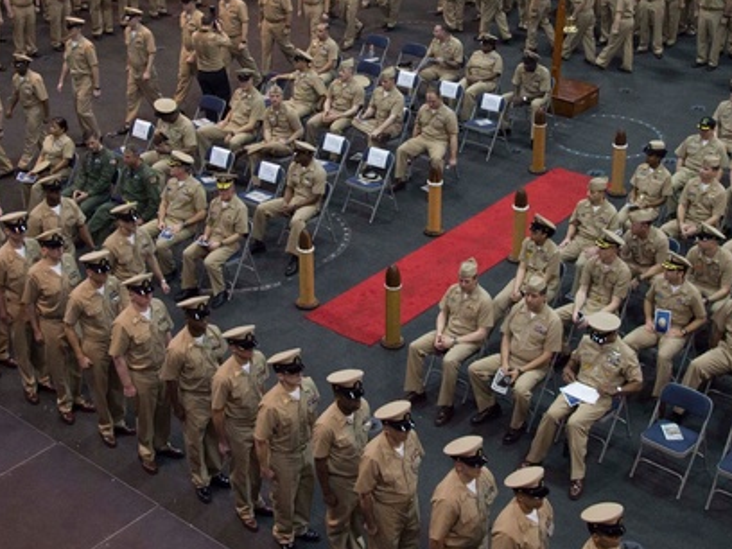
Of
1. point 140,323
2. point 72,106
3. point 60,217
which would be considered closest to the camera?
point 140,323

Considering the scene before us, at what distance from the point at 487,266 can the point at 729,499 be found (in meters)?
3.87

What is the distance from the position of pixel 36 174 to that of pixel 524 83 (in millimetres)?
5831

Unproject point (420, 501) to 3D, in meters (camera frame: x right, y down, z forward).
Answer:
(0.40, 1.63, 9.16)

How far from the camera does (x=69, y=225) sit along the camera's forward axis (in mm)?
11185

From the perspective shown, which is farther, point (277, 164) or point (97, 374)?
point (277, 164)

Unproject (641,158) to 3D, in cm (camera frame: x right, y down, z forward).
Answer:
(325, -137, 1461)

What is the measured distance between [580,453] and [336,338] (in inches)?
112

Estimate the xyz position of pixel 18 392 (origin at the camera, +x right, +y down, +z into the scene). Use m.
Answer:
(-2.92, 0.98, 10.62)

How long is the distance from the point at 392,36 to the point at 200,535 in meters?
12.1

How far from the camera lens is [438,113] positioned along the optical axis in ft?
44.3

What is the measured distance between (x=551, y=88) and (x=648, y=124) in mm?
1374

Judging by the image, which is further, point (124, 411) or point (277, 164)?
point (277, 164)

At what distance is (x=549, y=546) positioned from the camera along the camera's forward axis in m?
8.85

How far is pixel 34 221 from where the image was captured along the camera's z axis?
35.5ft

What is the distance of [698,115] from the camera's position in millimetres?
15870

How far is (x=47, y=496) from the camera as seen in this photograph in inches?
335

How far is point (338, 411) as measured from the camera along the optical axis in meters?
7.96

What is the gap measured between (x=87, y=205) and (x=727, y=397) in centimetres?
623

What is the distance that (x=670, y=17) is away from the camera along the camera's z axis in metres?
18.0

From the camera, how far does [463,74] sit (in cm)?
1611

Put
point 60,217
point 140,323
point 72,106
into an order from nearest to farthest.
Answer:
1. point 140,323
2. point 60,217
3. point 72,106

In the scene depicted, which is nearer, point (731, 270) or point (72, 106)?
point (731, 270)
